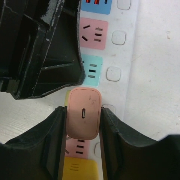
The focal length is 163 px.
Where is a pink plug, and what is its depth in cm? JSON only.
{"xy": [83, 99], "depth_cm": 13.1}
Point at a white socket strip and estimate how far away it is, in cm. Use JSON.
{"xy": [127, 56], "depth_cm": 18.2}
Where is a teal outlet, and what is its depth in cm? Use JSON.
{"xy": [92, 70], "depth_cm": 18.0}
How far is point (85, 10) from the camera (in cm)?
18.4
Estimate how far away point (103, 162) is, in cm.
12.2
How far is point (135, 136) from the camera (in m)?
0.079
